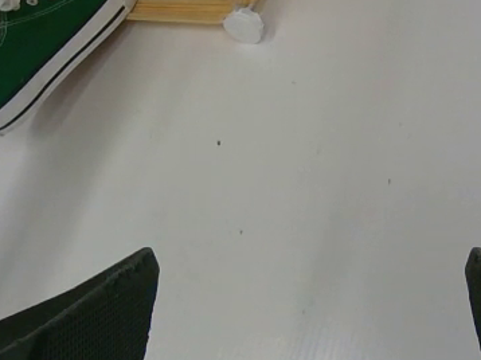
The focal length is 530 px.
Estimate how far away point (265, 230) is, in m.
0.397
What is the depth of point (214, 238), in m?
0.408
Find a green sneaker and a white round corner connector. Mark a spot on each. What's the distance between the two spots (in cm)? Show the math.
Green sneaker: at (45, 18), depth ≈ 48.8 cm
White round corner connector: at (245, 26), depth ≈ 46.6 cm
Gap in the image plane ≈ 19.2 cm
Depth gap = 48.8 − 46.6 = 2.2 cm
Total distance = √(gap in the image plane² + depth gap²) = √(19.2² + 2.2²) = 19.3 cm
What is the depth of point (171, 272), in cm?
40.7
